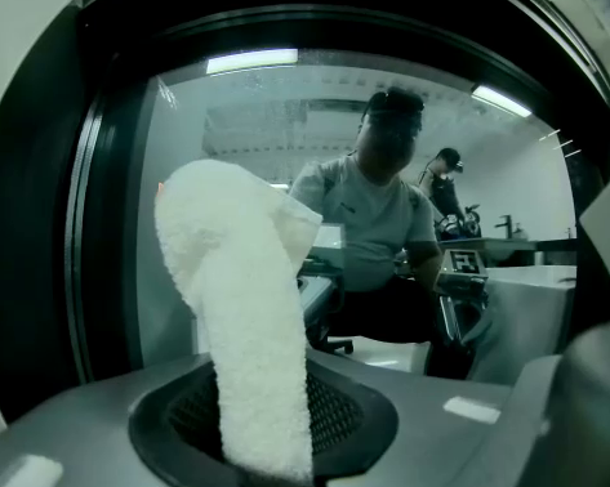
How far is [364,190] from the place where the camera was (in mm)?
545

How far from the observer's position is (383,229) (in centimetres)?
55.5

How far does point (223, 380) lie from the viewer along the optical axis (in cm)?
5.6

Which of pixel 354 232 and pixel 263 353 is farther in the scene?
pixel 354 232

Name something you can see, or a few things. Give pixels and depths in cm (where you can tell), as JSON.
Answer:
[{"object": "window glass", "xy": [199, 124]}, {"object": "cloth", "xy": [243, 330], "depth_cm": 6.0}]

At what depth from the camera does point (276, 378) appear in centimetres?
5.8

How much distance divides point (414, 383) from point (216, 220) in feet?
0.290

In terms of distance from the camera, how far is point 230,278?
64 mm

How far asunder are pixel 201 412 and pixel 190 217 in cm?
7.9

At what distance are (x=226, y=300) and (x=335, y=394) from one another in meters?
0.052

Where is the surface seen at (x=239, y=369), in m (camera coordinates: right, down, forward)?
(-0.021, 0.043, 0.056)

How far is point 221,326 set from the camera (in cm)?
5.9

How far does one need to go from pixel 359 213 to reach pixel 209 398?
1.798ft

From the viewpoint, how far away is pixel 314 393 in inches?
2.62

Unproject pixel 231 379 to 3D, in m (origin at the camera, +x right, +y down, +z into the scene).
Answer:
(-0.024, 0.048, 0.055)

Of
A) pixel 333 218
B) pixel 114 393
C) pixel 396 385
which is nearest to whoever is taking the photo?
pixel 114 393

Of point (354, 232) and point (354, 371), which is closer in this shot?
point (354, 371)

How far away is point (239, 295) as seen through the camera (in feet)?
0.207
